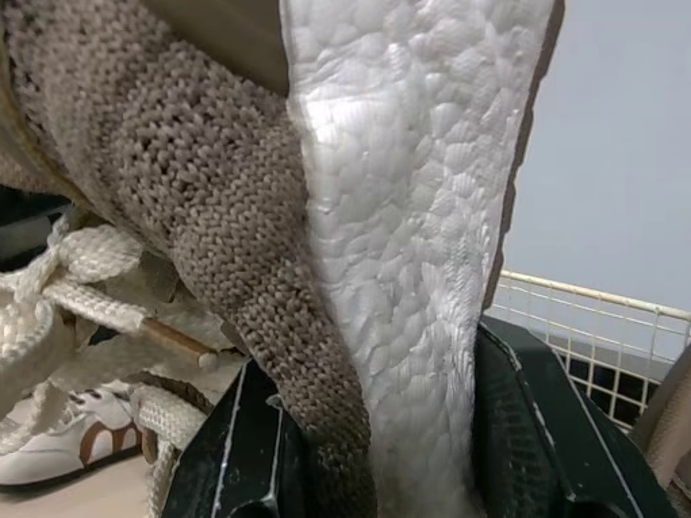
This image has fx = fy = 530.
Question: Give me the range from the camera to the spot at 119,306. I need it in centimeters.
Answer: Looks like 8.7 centimeters.

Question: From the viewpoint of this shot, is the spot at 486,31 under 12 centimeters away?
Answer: Yes.

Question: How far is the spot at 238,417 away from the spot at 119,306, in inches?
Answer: ~1.4 inches

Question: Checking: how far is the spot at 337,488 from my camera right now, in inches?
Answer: Estimated at 2.7 inches.

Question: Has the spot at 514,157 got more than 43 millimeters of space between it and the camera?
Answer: Yes.

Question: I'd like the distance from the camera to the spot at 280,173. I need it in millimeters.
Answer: Around 59 millimeters.

